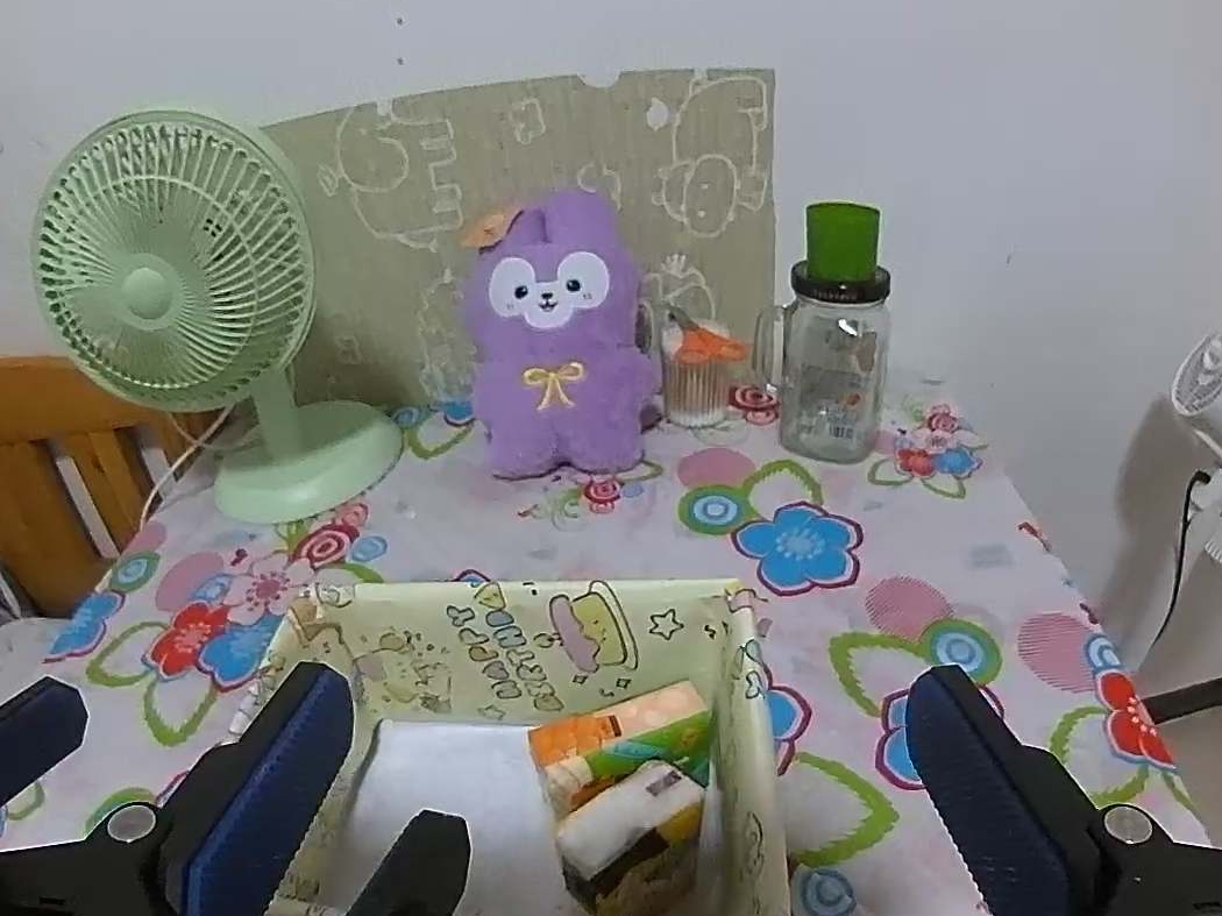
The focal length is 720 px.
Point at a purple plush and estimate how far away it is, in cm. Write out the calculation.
Position in the image: (565, 387)
Endpoints: (473, 341), (633, 328)
Apparent size = sqrt((633 - 473)**2 + (341 - 328)**2) = 161 px
True size ~ 12.2 cm
Depth = focal length * true size / apparent size = 720 * 12.2 / 161 = 54.6 cm
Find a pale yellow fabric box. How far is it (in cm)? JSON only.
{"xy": [526, 654], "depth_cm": 30.1}
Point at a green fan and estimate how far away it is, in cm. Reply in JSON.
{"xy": [170, 240], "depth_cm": 35.1}
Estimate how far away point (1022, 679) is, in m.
0.336
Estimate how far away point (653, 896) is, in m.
0.234
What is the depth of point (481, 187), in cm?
56.0
